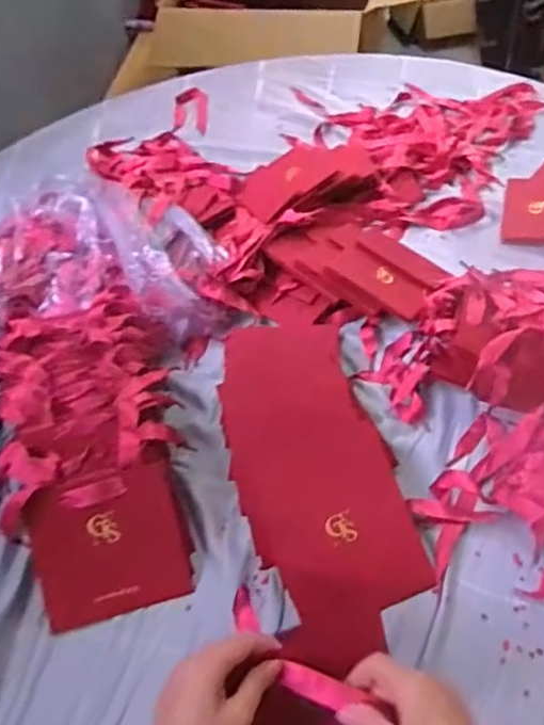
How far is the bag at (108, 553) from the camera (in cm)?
63.2
